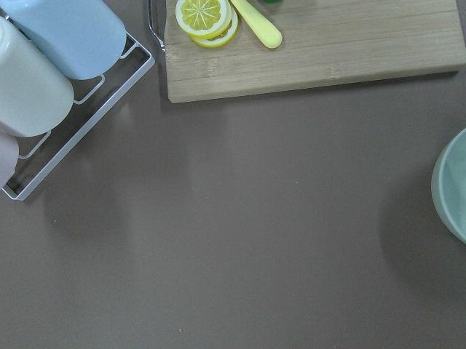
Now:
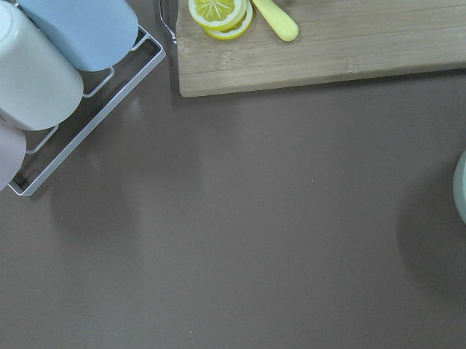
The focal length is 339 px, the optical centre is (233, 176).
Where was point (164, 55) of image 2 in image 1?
[153, 62]
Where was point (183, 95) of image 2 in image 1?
[172, 101]
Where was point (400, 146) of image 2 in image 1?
[381, 148]
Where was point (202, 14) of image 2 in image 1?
[188, 23]
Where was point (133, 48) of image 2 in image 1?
[122, 56]
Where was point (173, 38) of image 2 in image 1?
[162, 46]
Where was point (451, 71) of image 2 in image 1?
[429, 76]
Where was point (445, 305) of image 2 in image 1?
[426, 301]
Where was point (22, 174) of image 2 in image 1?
[16, 179]
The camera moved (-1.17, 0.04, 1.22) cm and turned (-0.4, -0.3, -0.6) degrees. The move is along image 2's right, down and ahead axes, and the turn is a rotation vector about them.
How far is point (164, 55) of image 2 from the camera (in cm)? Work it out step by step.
In image 1: (153, 62)
Lens distortion: small
With the camera's turn undone = (153, 62) rotated by (0.4, 0.3, 0.6) degrees = (156, 59)
Parallax in x = 156 - 164 = -8 px, too small to triangulate
Estimated depth ≈ 39.0 cm
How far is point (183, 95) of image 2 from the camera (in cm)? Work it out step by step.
In image 1: (172, 101)
Lens distortion: small
With the camera's turn undone = (172, 101) rotated by (0.4, 0.3, 0.6) degrees = (175, 98)
Parallax in x = 175 - 183 = -8 px, too small to triangulate
Estimated depth ≈ 37.1 cm
